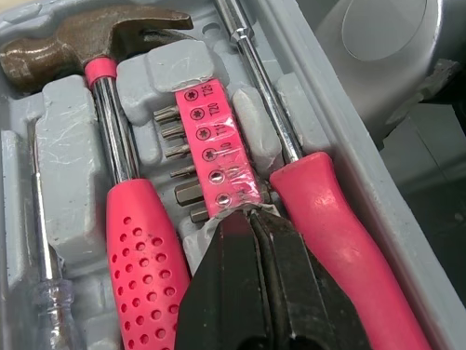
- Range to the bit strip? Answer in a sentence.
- Its depth is about 114 mm.
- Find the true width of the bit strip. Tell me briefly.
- Best guess: 16 mm.
